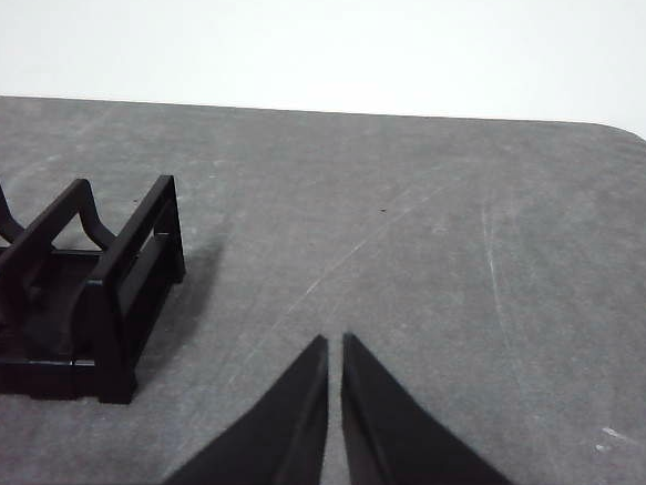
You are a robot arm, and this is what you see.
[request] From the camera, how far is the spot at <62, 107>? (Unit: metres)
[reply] 0.663 metres
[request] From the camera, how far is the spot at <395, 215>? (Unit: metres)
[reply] 0.454 metres
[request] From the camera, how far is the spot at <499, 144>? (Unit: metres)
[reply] 0.625 metres
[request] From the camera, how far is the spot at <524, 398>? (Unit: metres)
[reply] 0.279 metres
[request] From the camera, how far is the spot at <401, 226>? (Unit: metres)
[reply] 0.436 metres
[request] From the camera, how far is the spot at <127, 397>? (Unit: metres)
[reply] 0.264 metres
